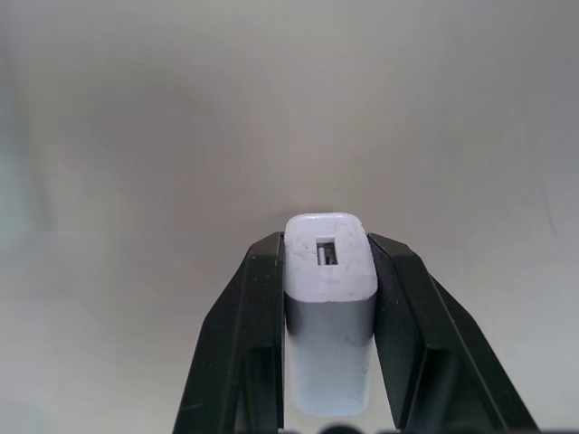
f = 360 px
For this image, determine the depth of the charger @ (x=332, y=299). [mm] It's about 76 mm away.
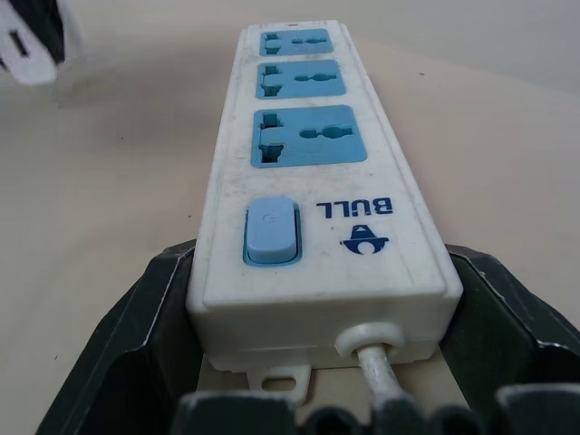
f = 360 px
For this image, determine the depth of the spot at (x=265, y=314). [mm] It's about 70 mm away.
